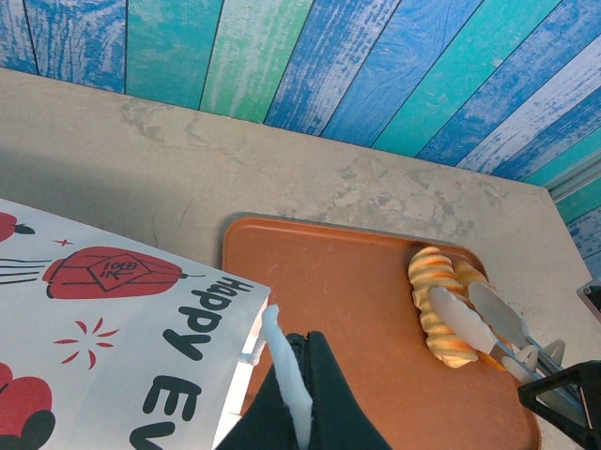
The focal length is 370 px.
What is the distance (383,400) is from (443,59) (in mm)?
435

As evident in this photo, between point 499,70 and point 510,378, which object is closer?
point 510,378

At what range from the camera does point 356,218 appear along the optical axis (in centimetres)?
49.9

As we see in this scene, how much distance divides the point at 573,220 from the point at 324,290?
2.112 feet

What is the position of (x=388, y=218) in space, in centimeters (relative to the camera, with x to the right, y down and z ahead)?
(12.3, -0.9, 52.3)

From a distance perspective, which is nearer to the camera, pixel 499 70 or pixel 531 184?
pixel 499 70

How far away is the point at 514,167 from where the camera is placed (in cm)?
72.0

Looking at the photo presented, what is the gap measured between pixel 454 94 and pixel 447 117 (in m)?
0.046

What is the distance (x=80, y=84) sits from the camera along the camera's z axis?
454mm

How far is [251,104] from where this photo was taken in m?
0.515

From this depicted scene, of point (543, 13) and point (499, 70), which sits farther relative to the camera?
point (499, 70)

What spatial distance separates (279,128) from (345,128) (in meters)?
0.112

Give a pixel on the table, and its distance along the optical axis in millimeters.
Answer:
(141, 178), 403 millimeters

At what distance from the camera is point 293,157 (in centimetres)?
51.0

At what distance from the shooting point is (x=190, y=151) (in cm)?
44.8

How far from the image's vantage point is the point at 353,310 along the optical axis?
1.380 feet

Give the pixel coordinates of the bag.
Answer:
(102, 320)

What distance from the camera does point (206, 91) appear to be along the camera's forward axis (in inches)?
19.20

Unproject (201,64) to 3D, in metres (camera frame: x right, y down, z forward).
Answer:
(-0.126, -0.201, 0.455)
